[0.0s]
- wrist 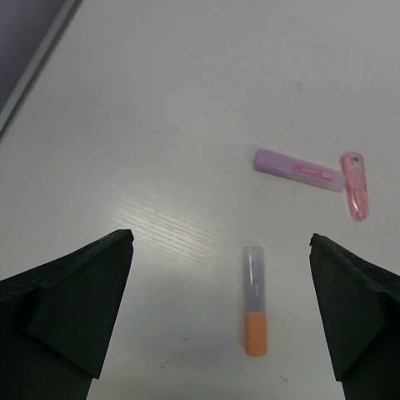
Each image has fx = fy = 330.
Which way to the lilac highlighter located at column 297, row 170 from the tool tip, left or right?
right

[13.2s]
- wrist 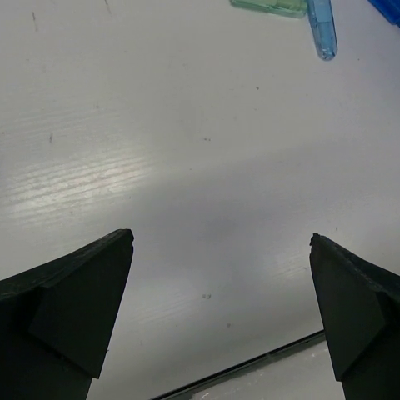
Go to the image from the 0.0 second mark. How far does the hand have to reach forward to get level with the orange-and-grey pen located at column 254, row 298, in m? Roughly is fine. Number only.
0.07

